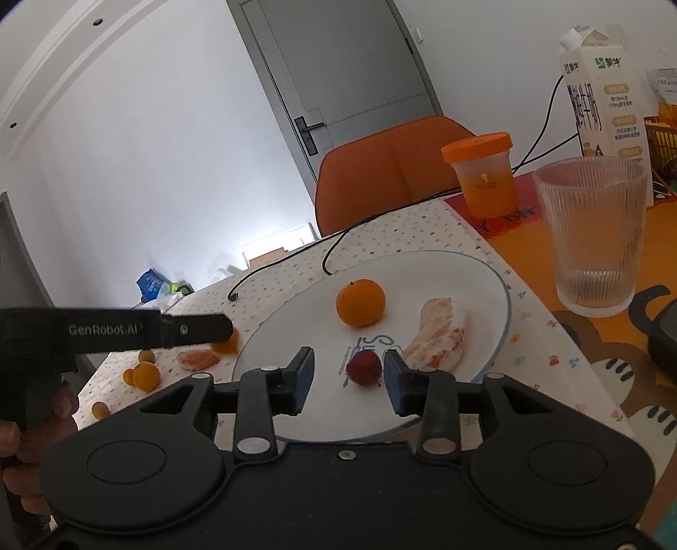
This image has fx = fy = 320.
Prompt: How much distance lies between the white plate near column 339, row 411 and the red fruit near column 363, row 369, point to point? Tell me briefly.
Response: 33 millimetres or so.

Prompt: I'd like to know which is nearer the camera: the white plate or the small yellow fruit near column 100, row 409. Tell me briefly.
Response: Looks like the white plate.

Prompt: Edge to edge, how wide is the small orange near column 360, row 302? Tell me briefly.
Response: Close to 44 millimetres.

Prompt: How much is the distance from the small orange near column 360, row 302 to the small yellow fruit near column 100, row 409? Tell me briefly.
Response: Roughly 371 millimetres in a straight line.

